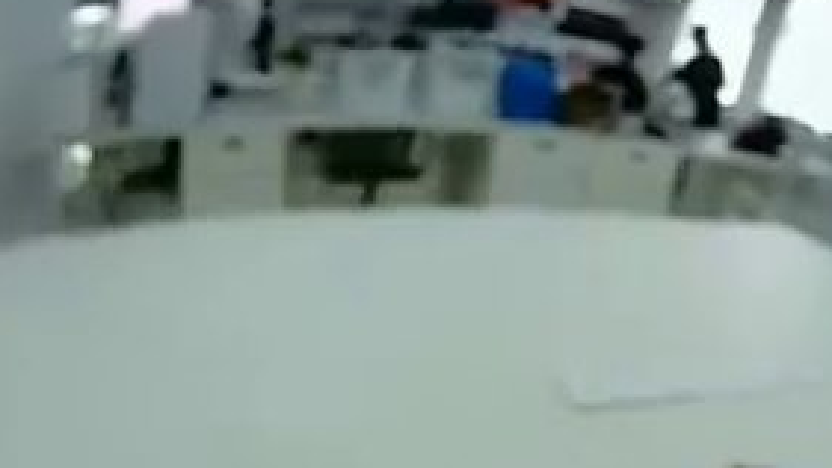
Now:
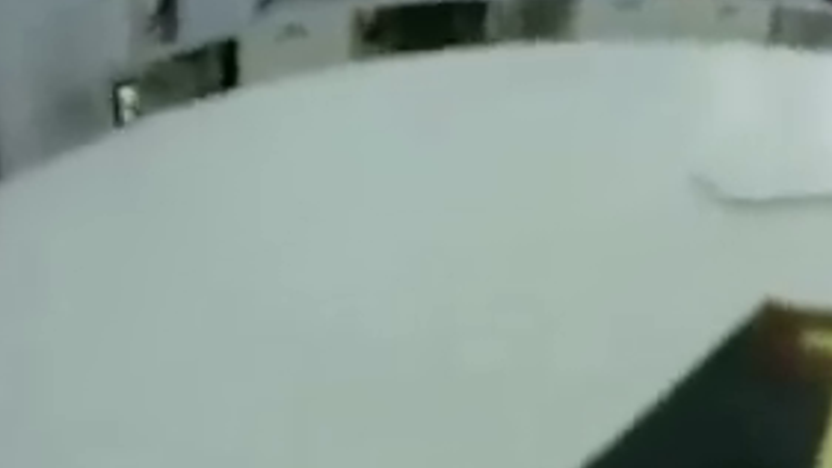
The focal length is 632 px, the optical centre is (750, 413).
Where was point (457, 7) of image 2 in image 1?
[384, 136]
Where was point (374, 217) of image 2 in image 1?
[300, 402]
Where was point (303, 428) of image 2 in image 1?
out of view
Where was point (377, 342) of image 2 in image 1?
out of view
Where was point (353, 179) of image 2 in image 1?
[283, 357]
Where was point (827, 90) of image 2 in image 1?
[696, 271]
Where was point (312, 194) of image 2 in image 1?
[250, 367]
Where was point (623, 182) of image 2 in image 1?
[495, 384]
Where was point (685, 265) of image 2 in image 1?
out of view
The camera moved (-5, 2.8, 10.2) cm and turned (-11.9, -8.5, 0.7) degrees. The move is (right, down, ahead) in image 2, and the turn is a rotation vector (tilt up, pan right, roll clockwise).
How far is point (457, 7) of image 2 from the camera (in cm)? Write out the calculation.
Same point in image 1: (384, 136)
Lens distortion: too large to triangulate
Depth ≈ 224.0 cm
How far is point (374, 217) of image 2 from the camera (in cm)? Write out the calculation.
Same point in image 1: (300, 402)
Lens distortion: too large to triangulate
Depth ≈ 30.8 cm
